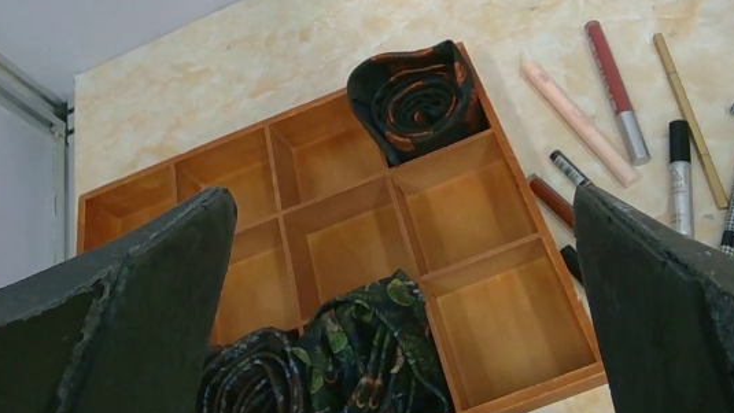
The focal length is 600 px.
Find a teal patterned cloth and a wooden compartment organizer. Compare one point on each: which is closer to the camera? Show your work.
Teal patterned cloth: pixel (364, 347), depth ≈ 34.7 cm
Wooden compartment organizer: pixel (349, 220), depth ≈ 46.5 cm
Comparison: 34.7 < 46.5
Answer: teal patterned cloth
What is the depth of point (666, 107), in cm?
45.0
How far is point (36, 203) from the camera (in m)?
0.596
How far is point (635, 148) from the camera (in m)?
0.429
